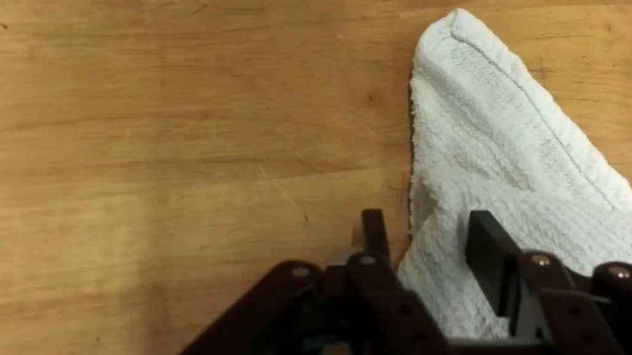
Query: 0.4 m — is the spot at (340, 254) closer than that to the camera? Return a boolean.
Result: true
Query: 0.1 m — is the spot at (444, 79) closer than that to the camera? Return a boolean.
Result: false
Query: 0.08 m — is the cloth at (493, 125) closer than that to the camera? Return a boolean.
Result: false
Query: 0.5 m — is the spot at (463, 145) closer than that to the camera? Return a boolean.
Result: true
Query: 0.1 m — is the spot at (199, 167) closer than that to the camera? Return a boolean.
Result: false
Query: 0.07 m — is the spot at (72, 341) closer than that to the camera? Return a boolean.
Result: false
